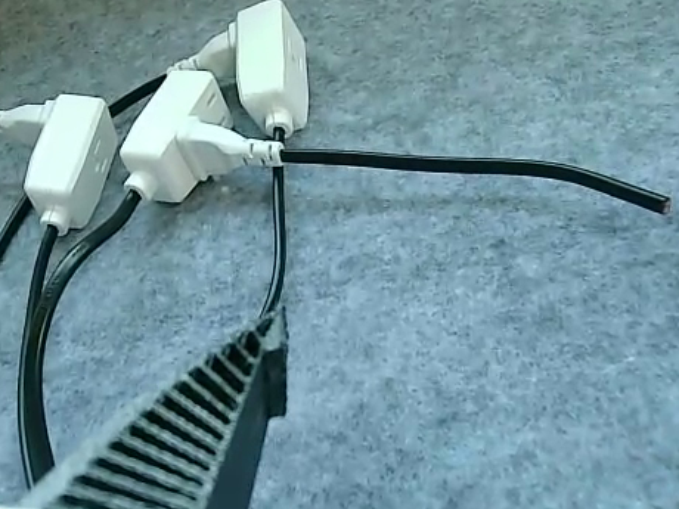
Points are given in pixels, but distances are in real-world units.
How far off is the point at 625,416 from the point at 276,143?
5.42 inches

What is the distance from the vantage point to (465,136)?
0.242m

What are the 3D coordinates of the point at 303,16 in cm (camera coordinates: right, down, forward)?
(-1.7, -10.9, 30.4)

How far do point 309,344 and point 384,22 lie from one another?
15.4cm

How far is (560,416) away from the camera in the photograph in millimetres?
180

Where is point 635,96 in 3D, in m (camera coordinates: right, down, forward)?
(0.102, -0.055, 0.235)

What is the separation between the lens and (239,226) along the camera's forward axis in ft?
0.793

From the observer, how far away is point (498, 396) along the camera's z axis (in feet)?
0.613

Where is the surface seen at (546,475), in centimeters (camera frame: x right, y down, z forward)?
(5.2, 5.6, 17.3)

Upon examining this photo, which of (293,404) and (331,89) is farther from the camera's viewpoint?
(331,89)

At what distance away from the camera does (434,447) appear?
7.20 inches

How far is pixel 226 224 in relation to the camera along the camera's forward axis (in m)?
0.244

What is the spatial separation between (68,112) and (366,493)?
0.592ft

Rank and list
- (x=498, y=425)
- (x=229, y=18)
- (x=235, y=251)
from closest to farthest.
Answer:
(x=498, y=425), (x=235, y=251), (x=229, y=18)

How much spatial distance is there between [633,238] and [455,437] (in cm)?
8.2

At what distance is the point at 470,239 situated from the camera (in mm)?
217

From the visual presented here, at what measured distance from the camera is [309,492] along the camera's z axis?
0.183 metres

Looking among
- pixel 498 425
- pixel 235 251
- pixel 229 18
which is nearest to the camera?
pixel 498 425

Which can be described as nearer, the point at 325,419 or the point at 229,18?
the point at 325,419

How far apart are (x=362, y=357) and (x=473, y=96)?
11.2 centimetres

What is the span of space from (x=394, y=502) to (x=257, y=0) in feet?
0.796

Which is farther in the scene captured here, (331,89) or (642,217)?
(331,89)

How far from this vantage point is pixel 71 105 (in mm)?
257
